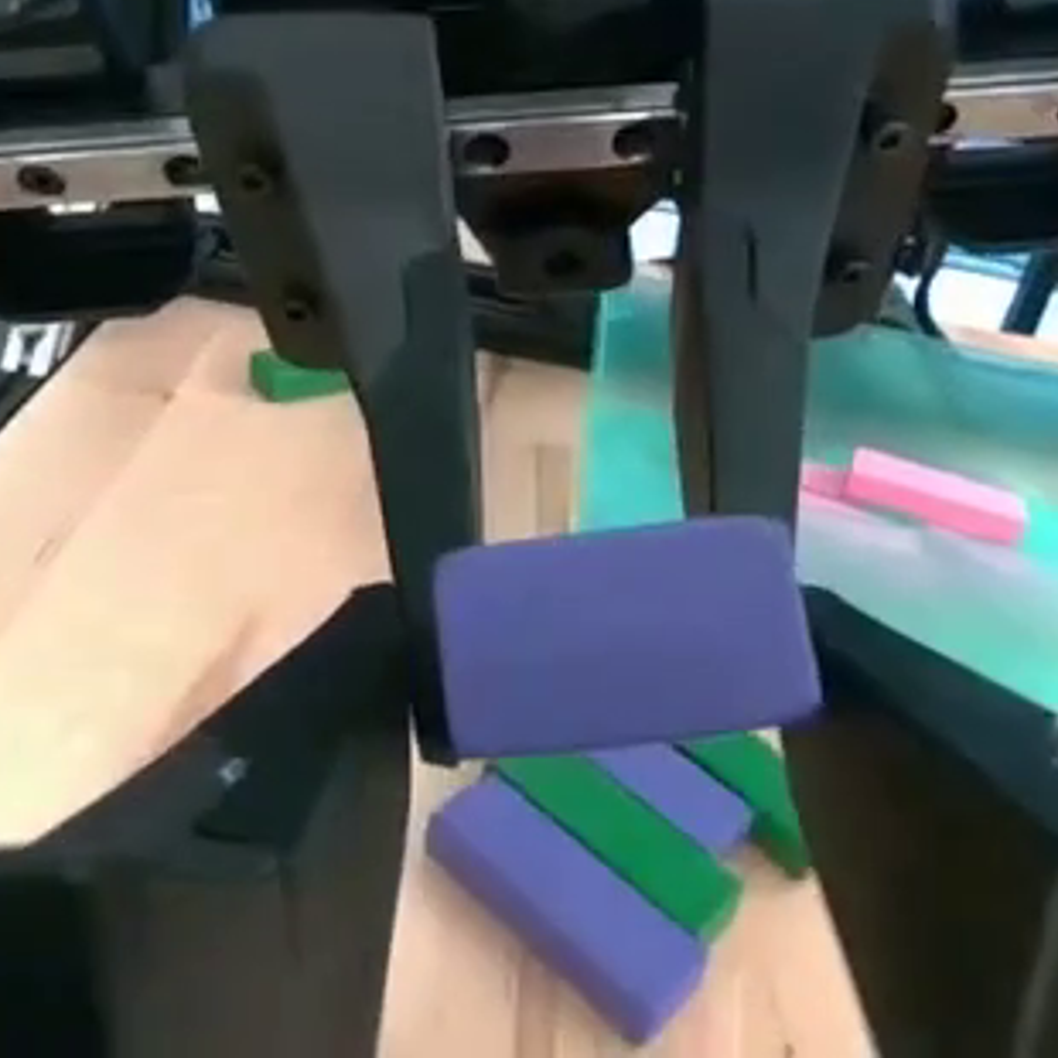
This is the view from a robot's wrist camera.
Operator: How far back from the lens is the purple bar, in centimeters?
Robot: 8.4 cm
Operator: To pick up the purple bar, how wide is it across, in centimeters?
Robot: 1.6 cm
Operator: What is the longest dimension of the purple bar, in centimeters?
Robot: 2.8 cm
